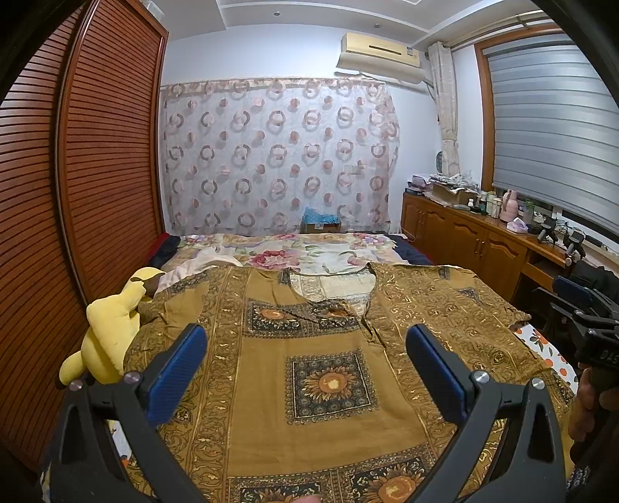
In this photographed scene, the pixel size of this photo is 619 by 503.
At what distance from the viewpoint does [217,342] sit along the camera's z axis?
285 millimetres

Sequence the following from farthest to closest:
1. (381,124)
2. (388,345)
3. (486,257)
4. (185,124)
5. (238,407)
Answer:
(381,124) → (185,124) → (486,257) → (388,345) → (238,407)

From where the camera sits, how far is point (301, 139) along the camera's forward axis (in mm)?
1991

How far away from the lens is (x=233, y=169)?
199.9 cm

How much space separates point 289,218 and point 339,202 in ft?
1.67

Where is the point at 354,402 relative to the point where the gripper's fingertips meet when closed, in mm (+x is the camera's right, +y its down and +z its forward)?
(53, 127, 95)

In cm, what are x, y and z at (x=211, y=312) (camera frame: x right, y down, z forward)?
(-14.3, 8.2, 32.8)

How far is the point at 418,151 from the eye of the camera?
215.3cm

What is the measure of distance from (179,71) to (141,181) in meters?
1.57

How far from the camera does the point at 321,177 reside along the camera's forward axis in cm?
215.6

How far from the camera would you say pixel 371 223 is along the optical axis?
2.35m

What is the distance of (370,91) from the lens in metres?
1.84

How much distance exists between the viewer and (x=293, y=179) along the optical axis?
2.13 m

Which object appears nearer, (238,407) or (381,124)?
(238,407)

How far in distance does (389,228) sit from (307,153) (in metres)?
1.14

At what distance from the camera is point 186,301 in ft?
1.10

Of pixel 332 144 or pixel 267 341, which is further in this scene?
pixel 332 144

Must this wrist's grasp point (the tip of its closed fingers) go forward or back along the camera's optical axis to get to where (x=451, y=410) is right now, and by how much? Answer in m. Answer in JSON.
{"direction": "back", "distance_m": 0.073}

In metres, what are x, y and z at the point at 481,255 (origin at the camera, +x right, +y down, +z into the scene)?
(1.189, -0.014, 1.303)

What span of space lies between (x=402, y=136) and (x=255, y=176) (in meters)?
1.53

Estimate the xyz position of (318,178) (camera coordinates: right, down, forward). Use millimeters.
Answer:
(106, -739, 2156)

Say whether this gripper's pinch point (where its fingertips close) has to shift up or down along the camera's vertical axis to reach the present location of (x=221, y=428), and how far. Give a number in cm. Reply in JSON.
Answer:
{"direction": "down", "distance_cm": 14.3}

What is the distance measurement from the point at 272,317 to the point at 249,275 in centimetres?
12.0

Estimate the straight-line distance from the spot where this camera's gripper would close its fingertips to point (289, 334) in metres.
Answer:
0.21

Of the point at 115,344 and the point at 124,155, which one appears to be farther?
the point at 124,155

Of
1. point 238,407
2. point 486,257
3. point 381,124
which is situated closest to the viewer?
point 238,407

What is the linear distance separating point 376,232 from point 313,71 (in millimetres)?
1743
